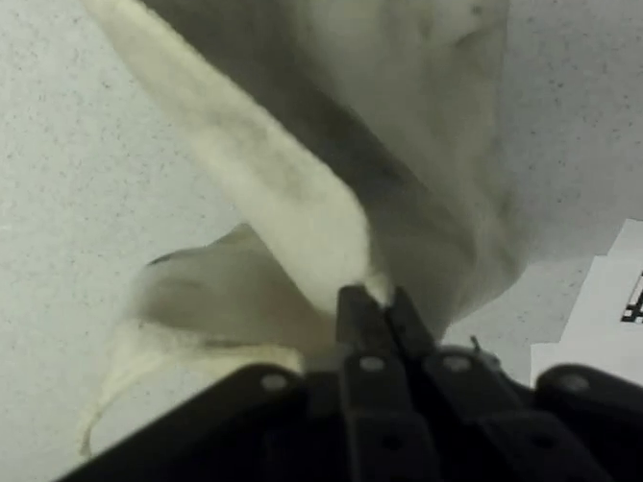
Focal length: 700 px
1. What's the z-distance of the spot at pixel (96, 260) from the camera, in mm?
Around 447 millimeters.
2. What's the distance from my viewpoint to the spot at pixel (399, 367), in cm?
It's about 12.9 centimeters away.
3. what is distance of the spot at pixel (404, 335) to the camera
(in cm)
It's roughly 14.4 centimeters from the lens.
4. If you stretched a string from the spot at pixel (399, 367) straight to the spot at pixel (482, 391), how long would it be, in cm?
My estimate is 1.5 centimeters.
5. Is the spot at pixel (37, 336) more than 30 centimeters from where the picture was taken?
Yep.
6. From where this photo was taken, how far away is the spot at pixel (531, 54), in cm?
39.1 centimeters.
